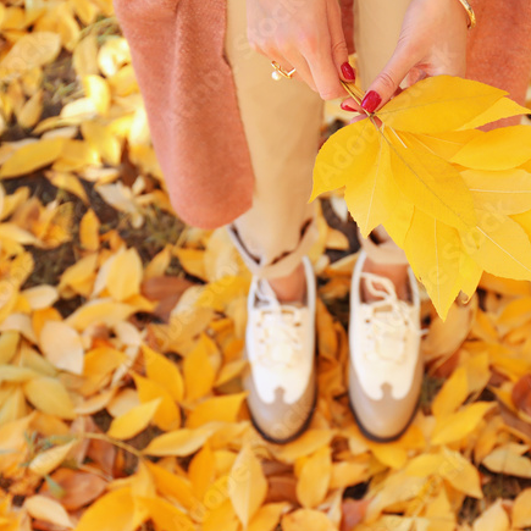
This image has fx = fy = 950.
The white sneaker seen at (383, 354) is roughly 0.089 metres across.
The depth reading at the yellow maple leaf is 0.678 metres.
